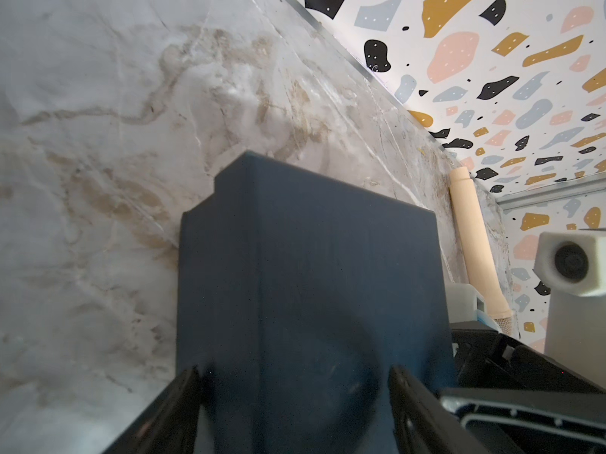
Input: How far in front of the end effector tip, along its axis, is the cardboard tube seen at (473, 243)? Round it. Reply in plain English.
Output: 10 inches forward.
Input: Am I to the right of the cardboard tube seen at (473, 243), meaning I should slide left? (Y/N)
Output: N
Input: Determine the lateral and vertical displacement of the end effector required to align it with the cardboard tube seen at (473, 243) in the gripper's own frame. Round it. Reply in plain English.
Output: Shift 10 inches right and 3 inches down.
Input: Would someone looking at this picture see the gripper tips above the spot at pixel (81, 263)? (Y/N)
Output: N.
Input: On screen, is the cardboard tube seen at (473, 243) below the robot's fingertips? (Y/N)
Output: N.
